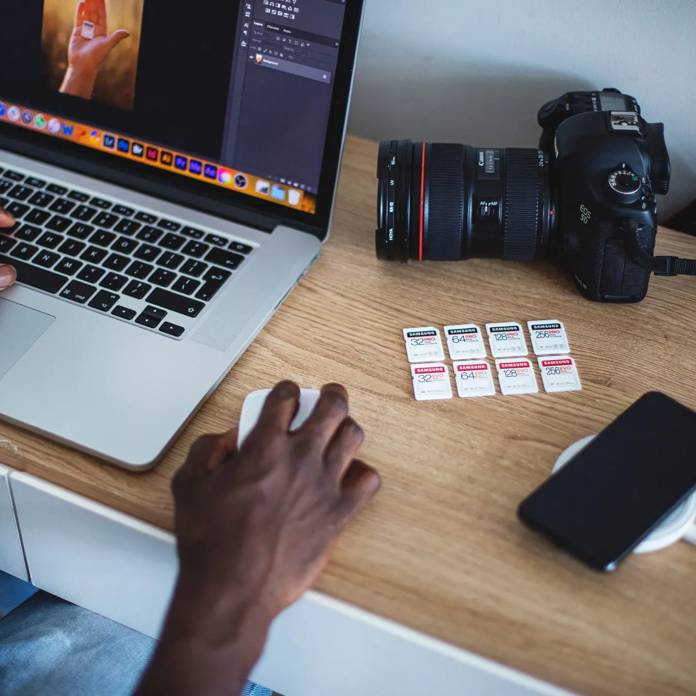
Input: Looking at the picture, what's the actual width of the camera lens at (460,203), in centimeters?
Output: 8.0 centimeters
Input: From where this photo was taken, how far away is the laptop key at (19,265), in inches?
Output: 34.7 inches
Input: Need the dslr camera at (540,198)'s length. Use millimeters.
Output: 203 millimeters
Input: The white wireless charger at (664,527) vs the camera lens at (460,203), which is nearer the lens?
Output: The white wireless charger
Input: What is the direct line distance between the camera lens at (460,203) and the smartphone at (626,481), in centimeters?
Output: 23.4 centimeters
